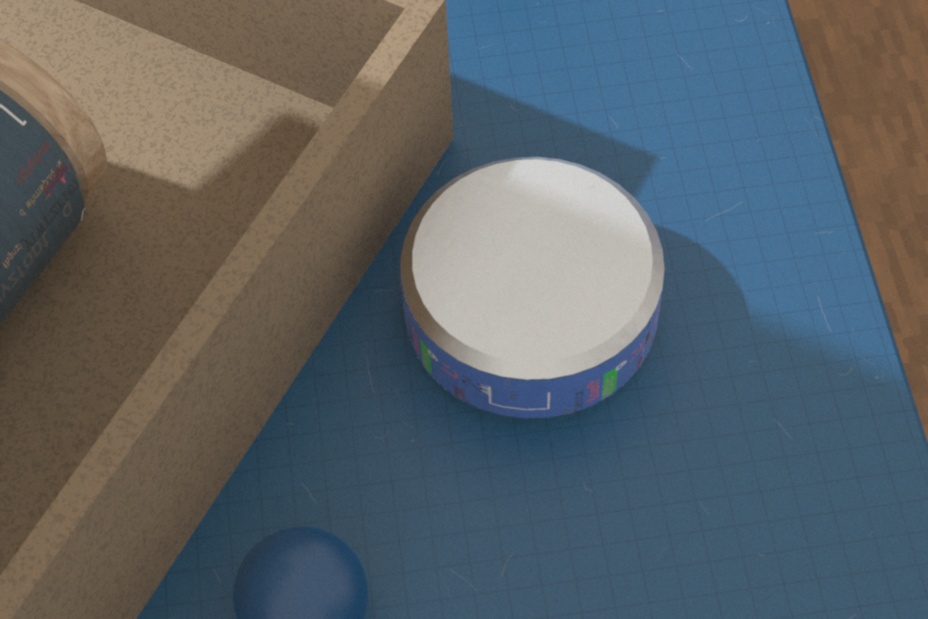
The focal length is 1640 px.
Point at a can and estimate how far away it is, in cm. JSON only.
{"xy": [531, 287], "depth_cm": 52.1}
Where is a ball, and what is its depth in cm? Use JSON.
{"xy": [301, 578], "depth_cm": 46.8}
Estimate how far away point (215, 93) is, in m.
0.605
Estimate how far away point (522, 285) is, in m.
0.521
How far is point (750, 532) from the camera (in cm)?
51.3
